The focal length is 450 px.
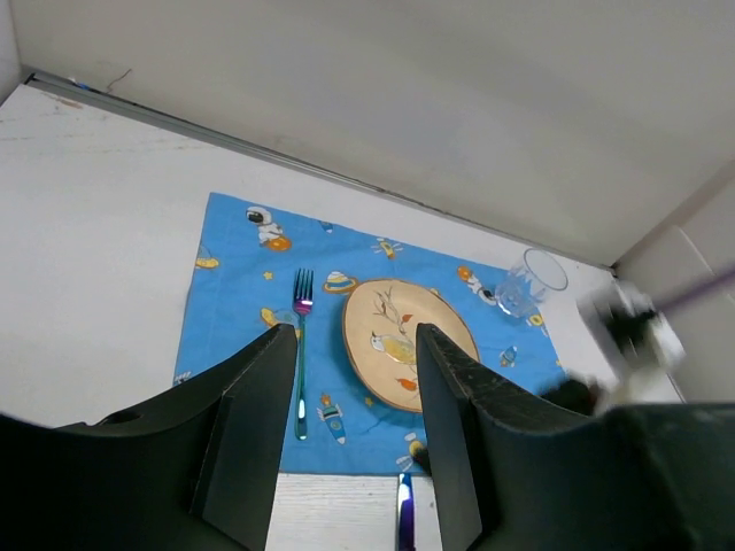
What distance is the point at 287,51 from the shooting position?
619mm

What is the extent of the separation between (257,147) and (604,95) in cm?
56.2

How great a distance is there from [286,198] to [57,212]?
28.8 centimetres

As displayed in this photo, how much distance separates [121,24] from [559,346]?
2.585 ft

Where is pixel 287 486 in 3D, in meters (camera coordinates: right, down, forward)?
(-0.077, 0.189, 0.414)

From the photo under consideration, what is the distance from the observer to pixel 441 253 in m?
0.75

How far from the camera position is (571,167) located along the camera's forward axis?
81.9 cm

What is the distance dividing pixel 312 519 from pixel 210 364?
178mm

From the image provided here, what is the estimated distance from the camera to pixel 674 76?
700 millimetres

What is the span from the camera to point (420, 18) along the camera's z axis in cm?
60.1

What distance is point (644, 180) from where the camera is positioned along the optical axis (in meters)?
0.86

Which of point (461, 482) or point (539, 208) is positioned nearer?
point (461, 482)

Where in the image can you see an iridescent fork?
(301, 346)

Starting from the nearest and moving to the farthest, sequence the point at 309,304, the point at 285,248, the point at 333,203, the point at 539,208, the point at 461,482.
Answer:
the point at 461,482 < the point at 309,304 < the point at 285,248 < the point at 333,203 < the point at 539,208

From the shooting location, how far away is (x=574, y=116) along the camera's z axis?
73.9cm

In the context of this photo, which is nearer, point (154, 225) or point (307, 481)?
point (307, 481)

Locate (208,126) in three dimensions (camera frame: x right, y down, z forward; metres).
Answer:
(-0.251, -0.240, 0.691)

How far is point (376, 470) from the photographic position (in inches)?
18.15
